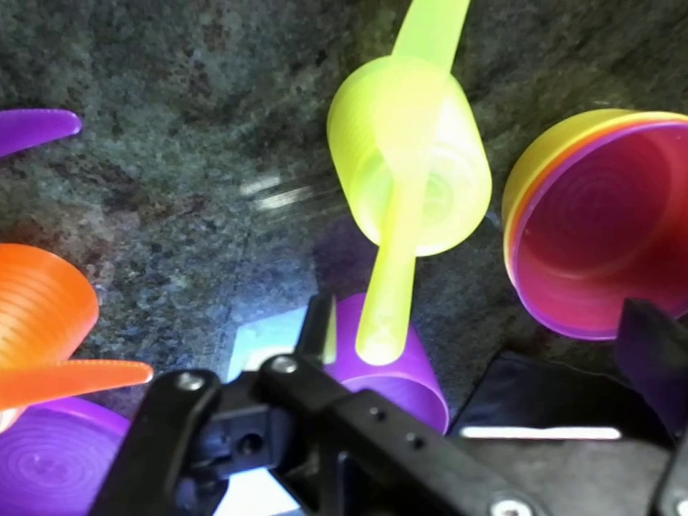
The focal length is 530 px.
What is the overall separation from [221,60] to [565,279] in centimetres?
22.4

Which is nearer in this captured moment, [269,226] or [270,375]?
[270,375]

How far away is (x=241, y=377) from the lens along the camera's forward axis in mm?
121

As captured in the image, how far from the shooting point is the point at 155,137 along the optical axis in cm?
27.6

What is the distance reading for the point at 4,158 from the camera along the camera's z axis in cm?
28.0

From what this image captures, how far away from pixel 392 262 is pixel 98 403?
10.66 inches

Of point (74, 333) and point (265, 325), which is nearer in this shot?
point (74, 333)

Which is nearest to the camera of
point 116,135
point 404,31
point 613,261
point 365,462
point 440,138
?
point 365,462

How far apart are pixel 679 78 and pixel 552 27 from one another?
7.7 centimetres

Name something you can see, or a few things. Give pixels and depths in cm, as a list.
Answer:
- yellow-green plastic knife (408, 175): 19.6 cm
- nested bowls (623, 216): 29.2 cm

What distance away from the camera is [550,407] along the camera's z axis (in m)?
0.39

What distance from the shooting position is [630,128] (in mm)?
217

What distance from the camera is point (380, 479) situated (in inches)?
3.17

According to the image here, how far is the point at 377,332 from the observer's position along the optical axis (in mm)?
227

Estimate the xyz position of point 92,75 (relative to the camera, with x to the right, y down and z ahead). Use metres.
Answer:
(-0.119, -0.087, 0.259)

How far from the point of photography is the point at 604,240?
0.30m

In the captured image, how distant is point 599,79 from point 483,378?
212 mm

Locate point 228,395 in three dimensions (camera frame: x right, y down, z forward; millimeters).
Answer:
(-24, 29, 114)
